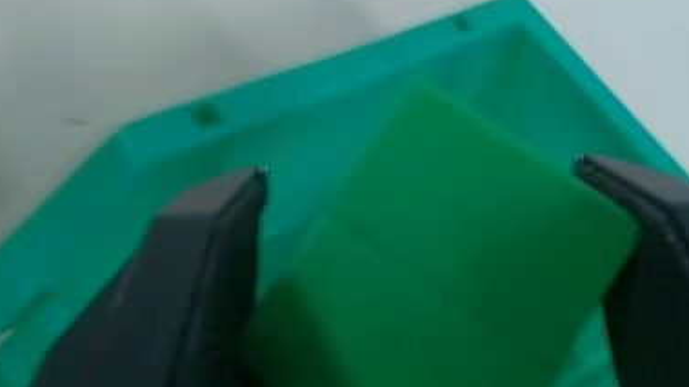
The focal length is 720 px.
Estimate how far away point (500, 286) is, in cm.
8.2
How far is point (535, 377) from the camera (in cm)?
8.2
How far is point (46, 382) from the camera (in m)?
0.064
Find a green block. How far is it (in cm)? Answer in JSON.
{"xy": [439, 291], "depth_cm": 8.3}
